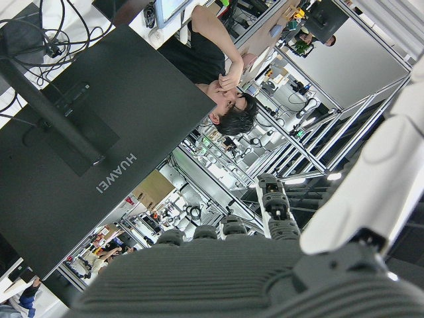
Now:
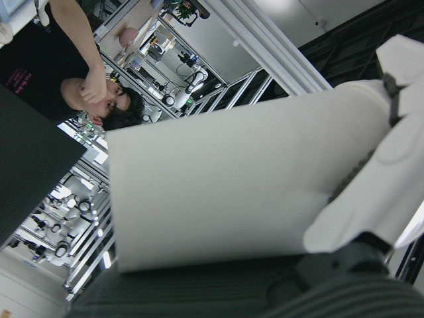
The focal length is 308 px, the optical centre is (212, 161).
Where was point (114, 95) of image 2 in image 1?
[235, 96]
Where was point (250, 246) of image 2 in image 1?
out of view
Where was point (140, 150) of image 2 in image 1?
out of view
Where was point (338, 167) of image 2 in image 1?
out of view
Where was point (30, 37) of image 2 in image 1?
[173, 49]
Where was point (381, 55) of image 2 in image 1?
out of view
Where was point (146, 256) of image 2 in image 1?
out of view
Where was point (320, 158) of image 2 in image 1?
out of view
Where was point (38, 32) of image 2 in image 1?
[178, 47]
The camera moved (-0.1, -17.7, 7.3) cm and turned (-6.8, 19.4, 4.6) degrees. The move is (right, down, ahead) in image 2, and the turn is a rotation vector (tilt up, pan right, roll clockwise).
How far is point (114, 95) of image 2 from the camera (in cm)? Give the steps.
Same point in image 1: (235, 96)
Lens distortion: small
Without the rotation = (235, 96) rotated by (6.8, -19.4, -4.6) degrees = (120, 56)
Parallax in y = 56 − 95 = -39 px
Pixels from centre = 56 − 161 = -105 px
Depth = (focal length × move down − pixels from centre × move ahead) ÷ parallax = (308 × (-17.7) − (-105) × 7.3) ÷ (-39) = (-5451.6 − (-766.5)) ÷ (-39) = -4685.1 ÷ (-39) = 120.1 cm
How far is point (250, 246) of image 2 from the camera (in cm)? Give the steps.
Same point in image 1: out of view, so can't triangulate
Depth ≈ 9.9 cm
